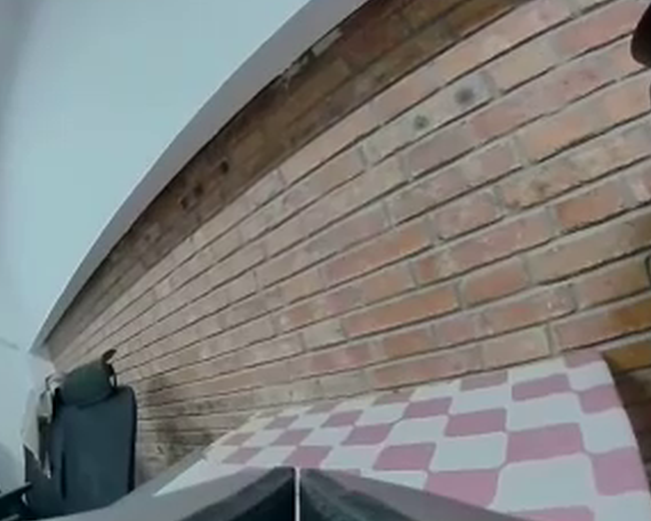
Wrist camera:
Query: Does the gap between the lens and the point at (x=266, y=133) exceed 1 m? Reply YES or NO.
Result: NO
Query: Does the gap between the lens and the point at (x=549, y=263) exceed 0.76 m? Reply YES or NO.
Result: NO
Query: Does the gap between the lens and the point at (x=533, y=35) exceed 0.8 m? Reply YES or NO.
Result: NO
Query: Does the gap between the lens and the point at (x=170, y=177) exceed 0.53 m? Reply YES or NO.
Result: YES
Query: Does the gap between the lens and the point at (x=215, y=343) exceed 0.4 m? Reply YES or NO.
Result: YES
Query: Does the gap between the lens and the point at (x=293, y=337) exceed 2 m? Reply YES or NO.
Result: NO
